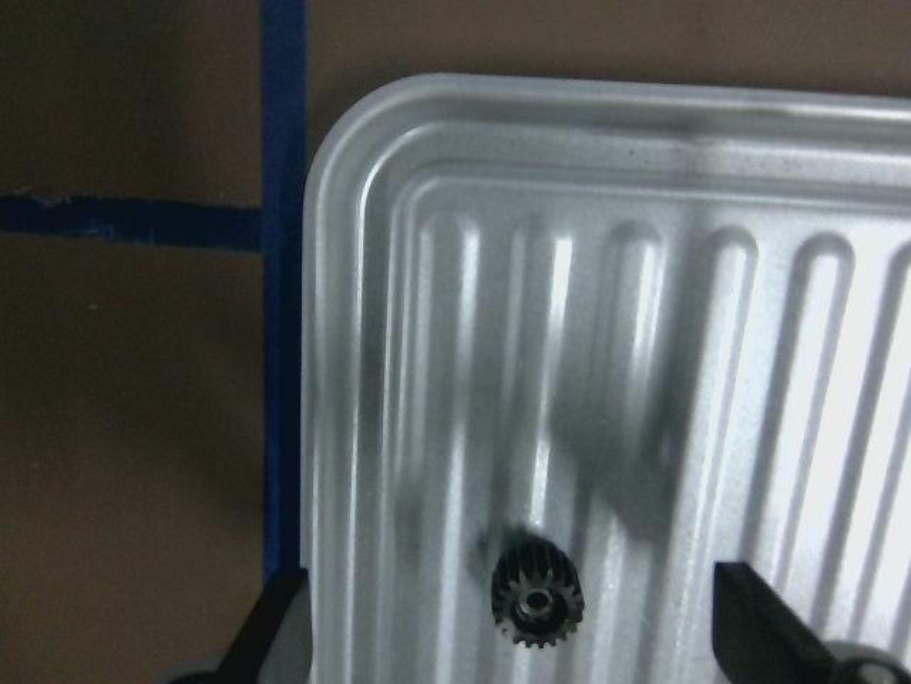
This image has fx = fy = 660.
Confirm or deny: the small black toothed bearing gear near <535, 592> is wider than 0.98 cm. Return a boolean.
True
